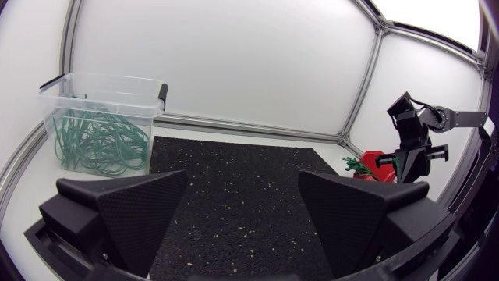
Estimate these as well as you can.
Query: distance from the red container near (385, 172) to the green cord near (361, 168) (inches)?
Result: Looks like 10.7in.
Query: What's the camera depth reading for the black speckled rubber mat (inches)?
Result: It's 12.5in away.
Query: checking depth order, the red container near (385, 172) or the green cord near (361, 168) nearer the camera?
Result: Closer: the green cord
